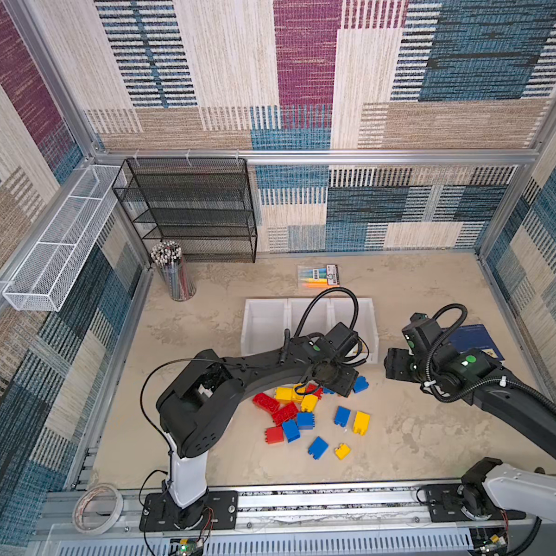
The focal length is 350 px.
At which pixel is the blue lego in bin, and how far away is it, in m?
(293, 433), 0.832 m
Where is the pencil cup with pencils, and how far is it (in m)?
(167, 254), 0.976 m
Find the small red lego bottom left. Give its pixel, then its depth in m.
(274, 434), 0.847 m
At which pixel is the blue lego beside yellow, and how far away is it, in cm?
(342, 415), 87.2 cm
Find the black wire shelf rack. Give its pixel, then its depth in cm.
(202, 207), 111.2 cm
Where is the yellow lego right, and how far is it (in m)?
(362, 420), 0.843 m
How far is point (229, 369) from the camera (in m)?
0.515
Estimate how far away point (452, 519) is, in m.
0.733
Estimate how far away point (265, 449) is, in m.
0.830
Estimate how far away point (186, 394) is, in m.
0.511
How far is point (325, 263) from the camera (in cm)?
119.8
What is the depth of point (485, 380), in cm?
54.0
